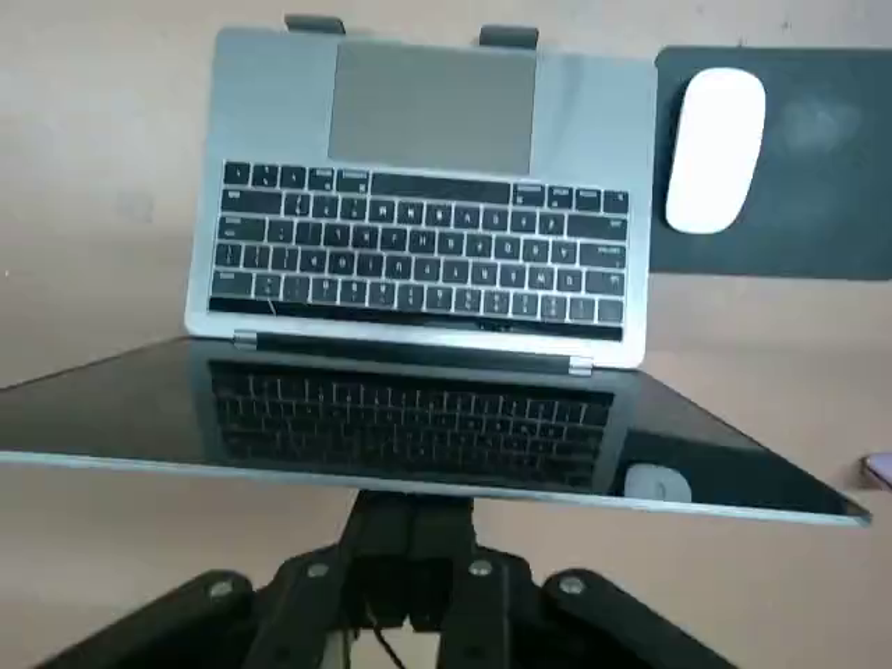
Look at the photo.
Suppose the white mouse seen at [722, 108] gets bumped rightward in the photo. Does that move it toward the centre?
no

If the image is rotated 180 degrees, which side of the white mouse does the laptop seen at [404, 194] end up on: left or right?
right

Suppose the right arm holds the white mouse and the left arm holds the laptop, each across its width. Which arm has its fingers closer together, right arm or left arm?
right arm

